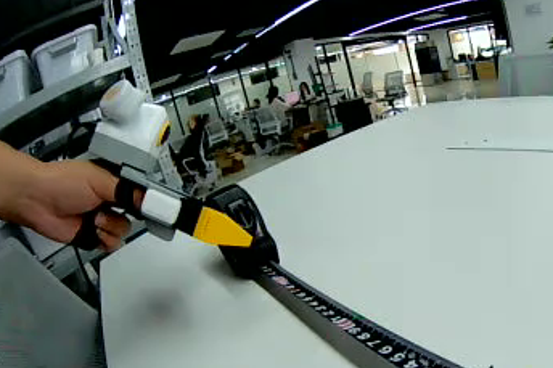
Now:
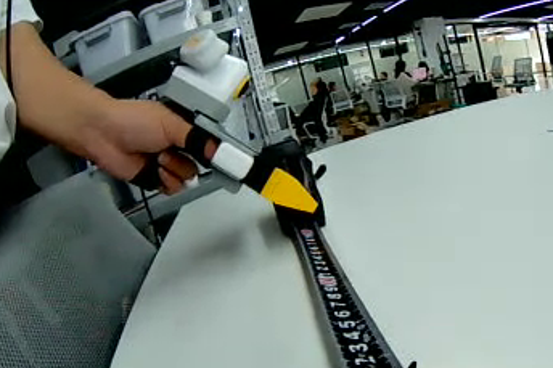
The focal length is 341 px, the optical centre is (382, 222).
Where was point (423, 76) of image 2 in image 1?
[296, 99]
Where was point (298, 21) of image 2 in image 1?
[172, 53]
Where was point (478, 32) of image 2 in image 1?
[347, 50]
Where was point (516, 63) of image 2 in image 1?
[387, 77]
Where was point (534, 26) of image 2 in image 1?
[403, 38]
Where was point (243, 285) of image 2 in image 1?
[227, 332]
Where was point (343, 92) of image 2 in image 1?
[217, 123]
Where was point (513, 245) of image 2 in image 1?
[460, 253]
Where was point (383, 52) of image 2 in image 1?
[254, 78]
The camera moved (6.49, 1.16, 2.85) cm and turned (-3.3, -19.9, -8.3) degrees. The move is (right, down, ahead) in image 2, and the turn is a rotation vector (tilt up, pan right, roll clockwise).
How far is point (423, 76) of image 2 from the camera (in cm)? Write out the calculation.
In image 1: (296, 99)
Lens distortion: too large to triangulate
Estimated depth ≈ 542.9 cm
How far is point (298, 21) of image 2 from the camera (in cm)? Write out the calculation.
In image 1: (172, 53)
Lens distortion: too large to triangulate
Estimated depth ≈ 505.6 cm
